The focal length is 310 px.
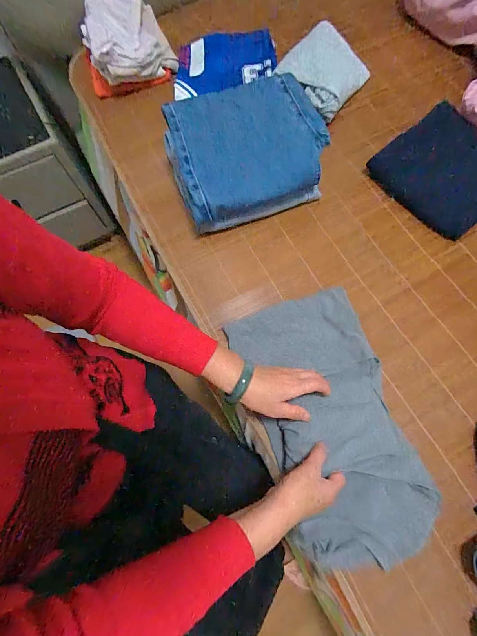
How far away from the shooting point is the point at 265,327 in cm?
53.2

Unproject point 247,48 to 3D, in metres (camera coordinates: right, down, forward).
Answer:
(0.026, -0.636, 0.762)

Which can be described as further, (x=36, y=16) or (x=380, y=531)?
(x=36, y=16)

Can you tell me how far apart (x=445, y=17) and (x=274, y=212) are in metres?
0.69

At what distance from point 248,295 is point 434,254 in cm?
36.7

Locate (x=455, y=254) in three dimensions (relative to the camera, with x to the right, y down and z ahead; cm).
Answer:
(41.9, -12.0, 57.6)

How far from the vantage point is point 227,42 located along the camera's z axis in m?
0.77

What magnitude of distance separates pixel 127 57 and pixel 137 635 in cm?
99.1

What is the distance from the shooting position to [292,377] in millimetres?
432

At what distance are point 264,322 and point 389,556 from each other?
377mm

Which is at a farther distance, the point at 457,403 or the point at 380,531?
the point at 457,403

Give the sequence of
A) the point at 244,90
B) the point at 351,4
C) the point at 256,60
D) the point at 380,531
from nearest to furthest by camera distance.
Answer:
the point at 380,531 < the point at 244,90 < the point at 256,60 < the point at 351,4

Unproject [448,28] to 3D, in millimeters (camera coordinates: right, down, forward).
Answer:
(523, -711, 767)

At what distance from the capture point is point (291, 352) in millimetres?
511

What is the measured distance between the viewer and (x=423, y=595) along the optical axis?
1.323ft

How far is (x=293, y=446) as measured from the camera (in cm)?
43.9

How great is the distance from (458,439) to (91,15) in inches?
44.82

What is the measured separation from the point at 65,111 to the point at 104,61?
39.9cm

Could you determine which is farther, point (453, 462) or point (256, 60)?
point (256, 60)

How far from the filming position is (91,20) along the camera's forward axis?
750 millimetres

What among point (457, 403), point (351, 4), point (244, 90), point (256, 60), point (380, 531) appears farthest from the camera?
point (351, 4)

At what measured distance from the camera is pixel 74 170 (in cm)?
101.0

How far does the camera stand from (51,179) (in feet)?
3.35
